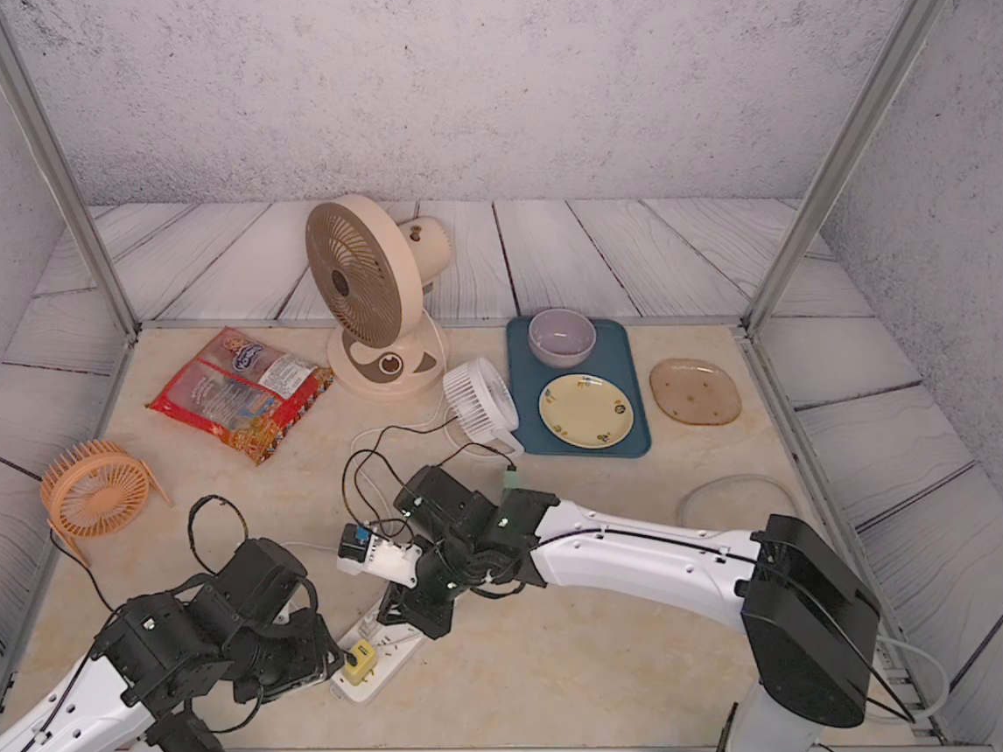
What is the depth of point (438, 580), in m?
0.69
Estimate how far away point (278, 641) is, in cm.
63.4
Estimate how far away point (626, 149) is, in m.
1.01
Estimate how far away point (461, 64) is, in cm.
92.0
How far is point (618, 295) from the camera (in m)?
1.23
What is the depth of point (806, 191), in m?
1.06
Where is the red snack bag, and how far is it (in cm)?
(248, 394), 107.3 cm
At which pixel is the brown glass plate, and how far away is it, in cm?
(692, 392), 112.9 cm
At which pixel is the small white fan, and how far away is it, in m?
(480, 398), 0.967 m
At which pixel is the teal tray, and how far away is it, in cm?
(598, 407), 109.5 cm
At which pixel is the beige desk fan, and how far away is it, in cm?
(371, 266), 92.8 cm
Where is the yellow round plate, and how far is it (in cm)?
(584, 411), 109.3 cm
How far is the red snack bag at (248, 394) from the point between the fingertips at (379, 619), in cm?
44.7
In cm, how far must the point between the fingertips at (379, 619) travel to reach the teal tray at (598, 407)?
52.4
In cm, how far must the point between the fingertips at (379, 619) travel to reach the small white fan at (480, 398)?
34.5
